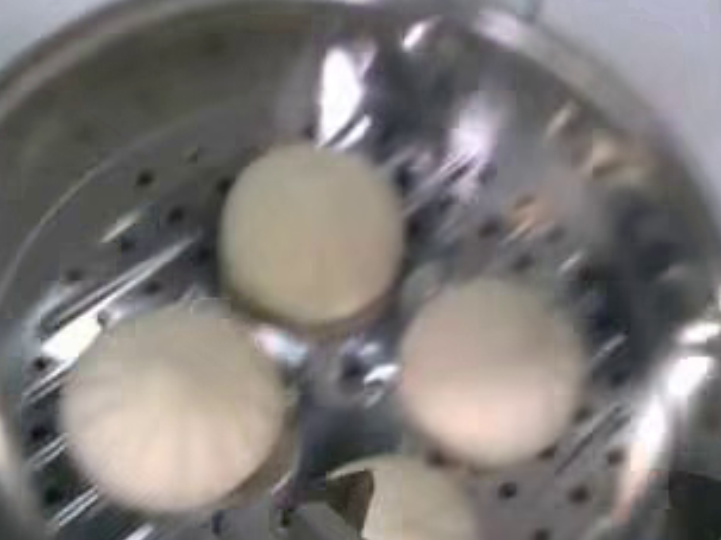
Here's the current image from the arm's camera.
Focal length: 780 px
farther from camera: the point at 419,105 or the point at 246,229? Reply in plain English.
Between the point at 419,105 and the point at 246,229, the greater distance from the camera belongs to the point at 419,105.
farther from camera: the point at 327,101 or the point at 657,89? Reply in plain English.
Between the point at 327,101 and the point at 657,89, the greater distance from the camera belongs to the point at 657,89.
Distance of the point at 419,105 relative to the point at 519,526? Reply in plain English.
The distance from the point at 519,526 to the point at 419,105 is 0.200 m.
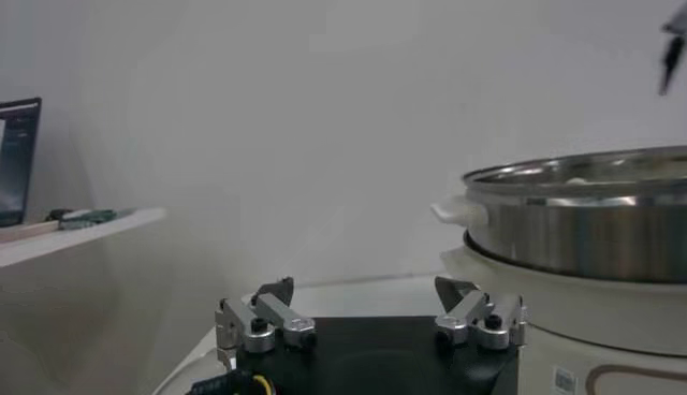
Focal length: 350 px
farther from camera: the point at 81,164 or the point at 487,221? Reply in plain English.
Between the point at 81,164 and the point at 487,221, the greater distance from the camera belongs to the point at 81,164.
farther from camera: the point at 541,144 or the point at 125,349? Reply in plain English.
Between the point at 541,144 and the point at 125,349, the greater distance from the camera belongs to the point at 125,349.
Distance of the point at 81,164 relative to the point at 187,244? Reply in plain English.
The distance from the point at 187,244 to the point at 81,164 is 0.278 m.
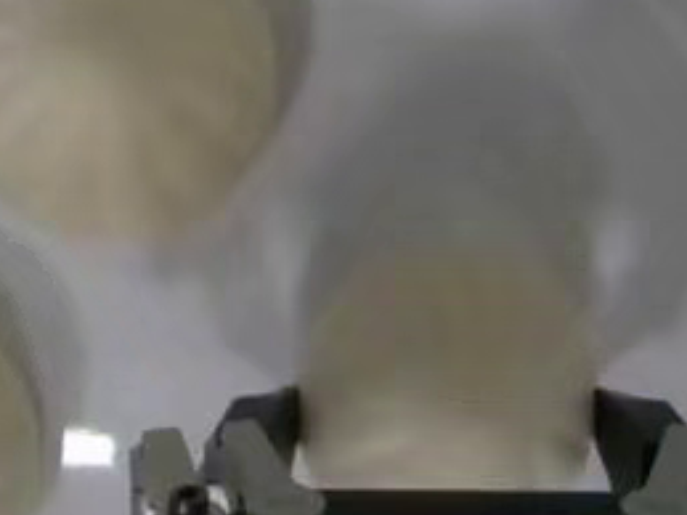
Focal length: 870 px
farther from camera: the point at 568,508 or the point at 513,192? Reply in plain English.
Between the point at 568,508 and the point at 513,192, the greater distance from the camera belongs to the point at 513,192.
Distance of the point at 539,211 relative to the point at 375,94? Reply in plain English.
The distance from the point at 375,94 to the point at 539,211 is 0.056 m.
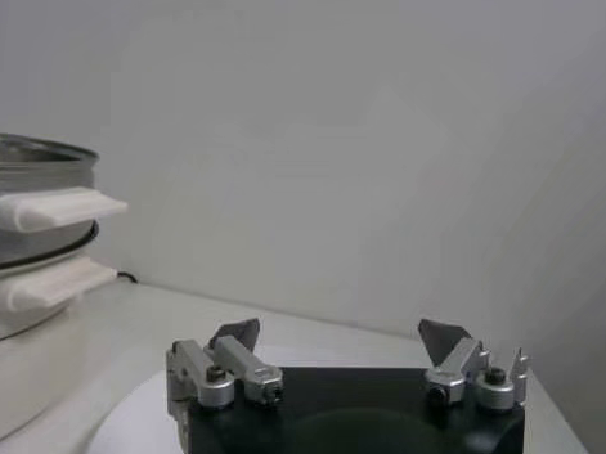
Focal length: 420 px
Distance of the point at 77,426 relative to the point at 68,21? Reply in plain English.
The distance from the point at 68,21 to the point at 77,426 is 0.561 m.
